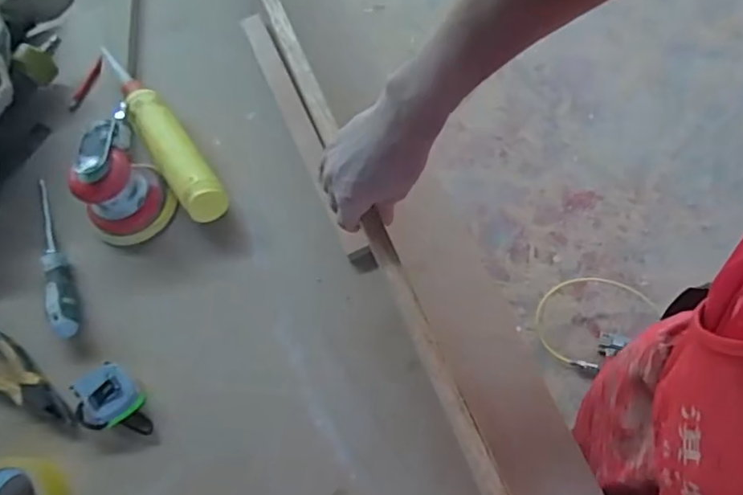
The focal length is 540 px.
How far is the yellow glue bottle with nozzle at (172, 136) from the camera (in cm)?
70.4
